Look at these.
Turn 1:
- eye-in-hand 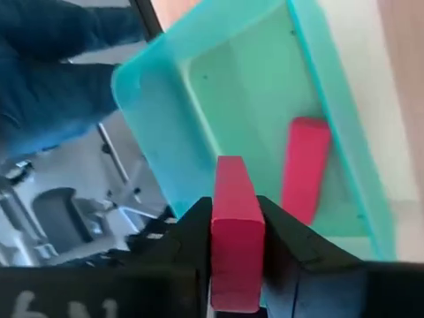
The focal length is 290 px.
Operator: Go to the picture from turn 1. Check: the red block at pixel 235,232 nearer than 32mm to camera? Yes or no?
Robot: No
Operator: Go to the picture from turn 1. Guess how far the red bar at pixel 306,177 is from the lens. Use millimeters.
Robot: 195mm
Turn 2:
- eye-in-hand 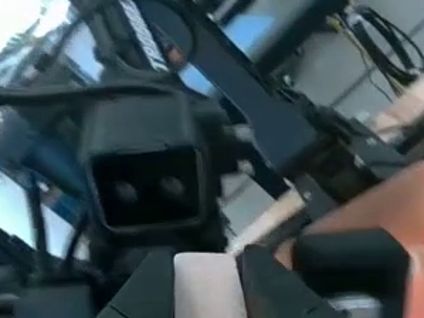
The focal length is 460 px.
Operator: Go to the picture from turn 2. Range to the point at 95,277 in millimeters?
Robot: 180mm
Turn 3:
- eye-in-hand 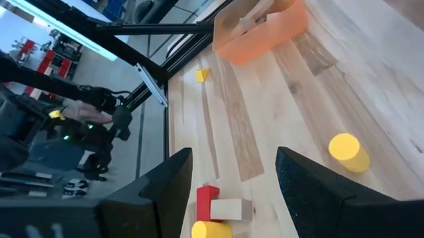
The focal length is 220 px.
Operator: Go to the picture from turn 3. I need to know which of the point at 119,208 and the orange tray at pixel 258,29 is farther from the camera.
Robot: The orange tray at pixel 258,29
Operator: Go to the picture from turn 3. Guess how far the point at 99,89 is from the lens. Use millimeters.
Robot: 752mm
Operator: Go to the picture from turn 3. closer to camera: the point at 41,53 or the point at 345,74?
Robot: The point at 345,74
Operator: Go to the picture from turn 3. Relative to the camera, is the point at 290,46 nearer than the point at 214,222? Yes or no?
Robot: No
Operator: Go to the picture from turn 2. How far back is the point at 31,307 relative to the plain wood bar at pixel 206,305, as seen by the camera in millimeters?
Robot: 74mm
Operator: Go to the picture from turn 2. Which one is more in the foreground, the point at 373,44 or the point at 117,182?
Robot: The point at 117,182
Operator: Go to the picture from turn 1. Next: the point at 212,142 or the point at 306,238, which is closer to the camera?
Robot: The point at 306,238
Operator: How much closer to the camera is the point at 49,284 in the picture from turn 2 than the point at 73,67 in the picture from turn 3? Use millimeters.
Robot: 4895mm
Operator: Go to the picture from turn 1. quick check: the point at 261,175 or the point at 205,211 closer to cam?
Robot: The point at 205,211
